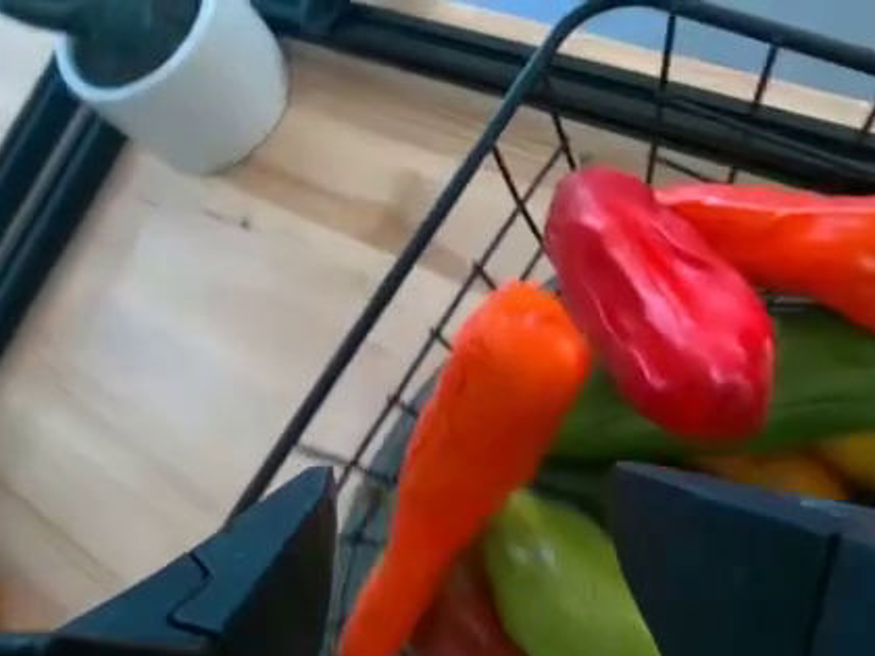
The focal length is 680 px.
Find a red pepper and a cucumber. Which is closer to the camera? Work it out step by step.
Red pepper: pixel (671, 315), depth ≈ 15.9 cm
Cucumber: pixel (861, 384), depth ≈ 18.4 cm
Depths: 15.9 < 18.4
Answer: red pepper
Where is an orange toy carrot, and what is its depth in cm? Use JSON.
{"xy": [517, 365], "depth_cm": 14.4}
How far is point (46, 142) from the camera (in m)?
0.426
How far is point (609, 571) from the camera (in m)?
0.173
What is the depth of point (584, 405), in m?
0.201
